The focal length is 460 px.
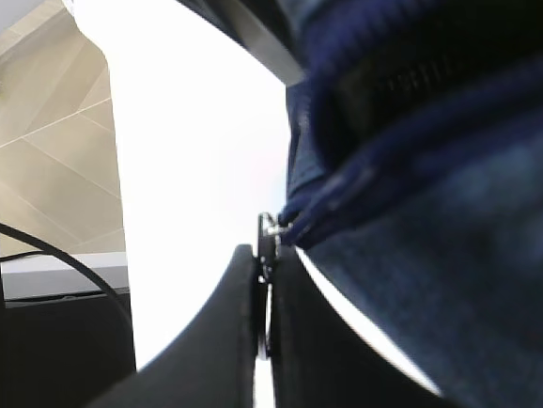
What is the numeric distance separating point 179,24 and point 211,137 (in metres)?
0.101

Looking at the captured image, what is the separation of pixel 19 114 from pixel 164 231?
143.5 centimetres

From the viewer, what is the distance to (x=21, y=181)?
134.0 centimetres

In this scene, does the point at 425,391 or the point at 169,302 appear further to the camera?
the point at 169,302

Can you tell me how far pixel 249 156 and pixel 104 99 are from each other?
3.980 feet

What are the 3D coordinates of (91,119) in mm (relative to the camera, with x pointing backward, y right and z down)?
(-1325, -521, -244)

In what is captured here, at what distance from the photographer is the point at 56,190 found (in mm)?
1277

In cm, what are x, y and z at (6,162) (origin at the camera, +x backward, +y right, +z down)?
(-139.6, -80.3, -12.7)

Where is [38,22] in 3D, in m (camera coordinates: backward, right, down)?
(-1.594, -0.820, -0.639)

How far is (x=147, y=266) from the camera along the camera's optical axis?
25.5cm

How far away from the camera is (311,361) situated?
0.071 metres

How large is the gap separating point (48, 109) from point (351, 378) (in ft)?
5.074

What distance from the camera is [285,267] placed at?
0.336ft

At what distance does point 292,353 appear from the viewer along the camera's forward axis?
0.240 ft

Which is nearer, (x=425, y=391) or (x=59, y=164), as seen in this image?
(x=425, y=391)

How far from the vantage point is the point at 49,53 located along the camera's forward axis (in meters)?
1.510

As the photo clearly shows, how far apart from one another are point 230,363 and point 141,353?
0.611 ft

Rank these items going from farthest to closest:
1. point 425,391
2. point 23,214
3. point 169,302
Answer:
1. point 23,214
2. point 169,302
3. point 425,391

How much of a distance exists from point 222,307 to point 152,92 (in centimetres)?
24.5

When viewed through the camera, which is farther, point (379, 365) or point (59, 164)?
point (59, 164)

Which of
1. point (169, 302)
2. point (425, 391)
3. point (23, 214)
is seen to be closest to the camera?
point (425, 391)

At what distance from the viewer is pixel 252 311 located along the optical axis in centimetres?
8.9

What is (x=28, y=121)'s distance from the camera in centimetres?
142.1
